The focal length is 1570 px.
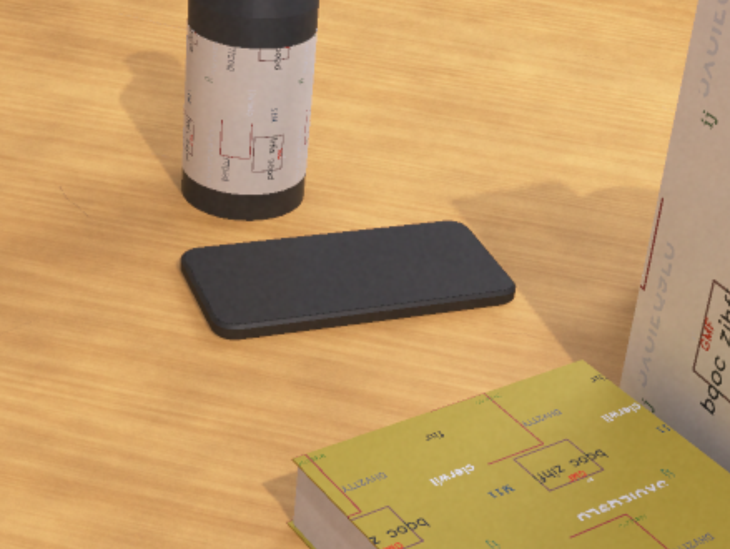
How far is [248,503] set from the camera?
1.972 feet

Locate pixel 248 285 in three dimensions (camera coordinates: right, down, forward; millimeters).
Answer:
(-53, 5, 721)

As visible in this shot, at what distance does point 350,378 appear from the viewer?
0.678 metres

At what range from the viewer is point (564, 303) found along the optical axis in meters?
0.748

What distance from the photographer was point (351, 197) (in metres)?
0.821

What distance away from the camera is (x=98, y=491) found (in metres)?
0.599

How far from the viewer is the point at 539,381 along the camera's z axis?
2.079 feet

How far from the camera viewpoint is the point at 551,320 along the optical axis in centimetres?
73.4

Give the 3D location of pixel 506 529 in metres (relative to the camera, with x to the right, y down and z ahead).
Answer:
(0.050, 0.090, 0.553)

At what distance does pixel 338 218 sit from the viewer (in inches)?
31.49

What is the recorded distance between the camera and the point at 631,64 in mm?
1014
